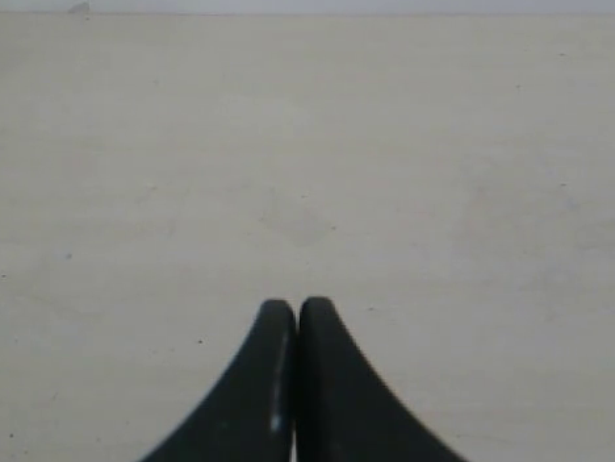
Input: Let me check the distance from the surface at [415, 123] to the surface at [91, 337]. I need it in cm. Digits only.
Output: 28.4
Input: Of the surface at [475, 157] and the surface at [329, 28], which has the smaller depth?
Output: surface at [475, 157]
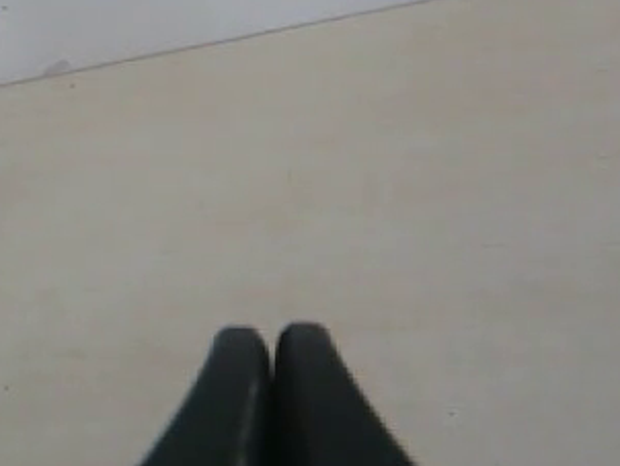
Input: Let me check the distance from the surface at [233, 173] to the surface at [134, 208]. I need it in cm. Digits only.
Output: 6.5
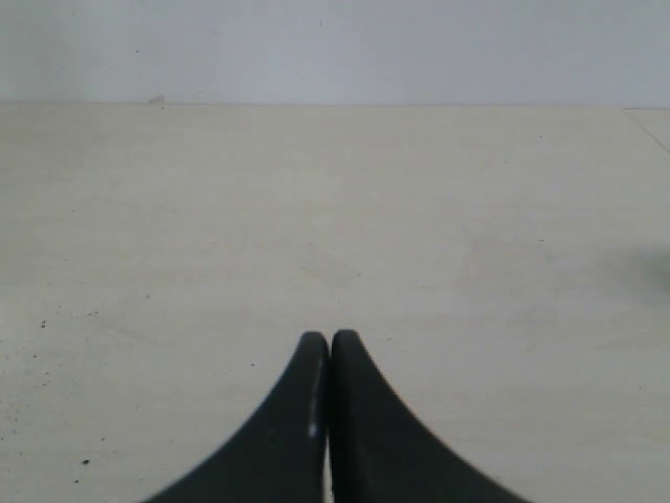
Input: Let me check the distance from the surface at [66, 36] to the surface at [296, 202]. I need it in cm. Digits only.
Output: 38.3
